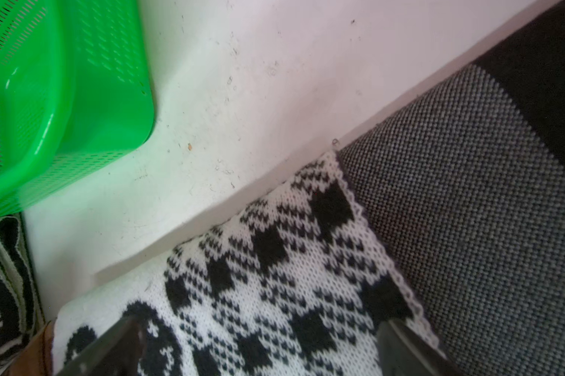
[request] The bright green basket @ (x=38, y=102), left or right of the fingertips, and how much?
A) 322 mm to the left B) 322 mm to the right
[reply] A
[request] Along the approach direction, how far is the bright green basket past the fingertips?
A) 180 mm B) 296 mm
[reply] B
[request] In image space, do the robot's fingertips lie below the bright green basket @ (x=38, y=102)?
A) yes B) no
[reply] A
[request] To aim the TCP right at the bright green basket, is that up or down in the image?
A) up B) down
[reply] A
